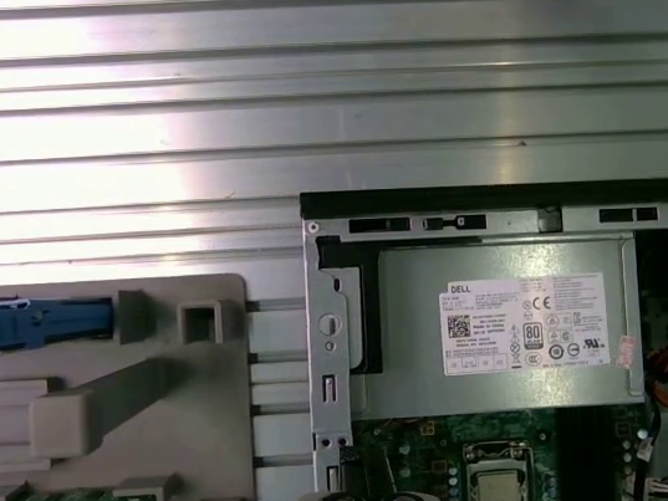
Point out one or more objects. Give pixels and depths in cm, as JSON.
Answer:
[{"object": "disk", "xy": [37, 325], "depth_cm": 24.6}]

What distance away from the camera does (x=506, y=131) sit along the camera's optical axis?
15.50 inches

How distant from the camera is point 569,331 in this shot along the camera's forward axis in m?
0.223

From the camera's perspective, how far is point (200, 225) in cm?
38.1

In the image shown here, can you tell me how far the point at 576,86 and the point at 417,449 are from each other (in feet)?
1.021

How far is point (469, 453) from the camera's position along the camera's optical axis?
35.0 cm

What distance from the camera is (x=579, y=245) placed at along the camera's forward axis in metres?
0.225

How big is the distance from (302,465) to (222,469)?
0.061 meters

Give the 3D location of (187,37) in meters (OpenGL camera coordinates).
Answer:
(-0.115, 0.167, -0.392)

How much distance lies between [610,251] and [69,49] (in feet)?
1.328

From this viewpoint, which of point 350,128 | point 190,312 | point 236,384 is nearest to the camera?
point 190,312

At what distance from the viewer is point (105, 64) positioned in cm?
38.9

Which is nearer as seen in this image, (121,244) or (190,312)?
(190,312)

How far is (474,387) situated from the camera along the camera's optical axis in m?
0.220

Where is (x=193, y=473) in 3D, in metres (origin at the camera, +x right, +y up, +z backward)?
(-0.105, -0.167, -0.359)

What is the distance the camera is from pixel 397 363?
219 mm

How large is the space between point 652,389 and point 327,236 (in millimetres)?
274
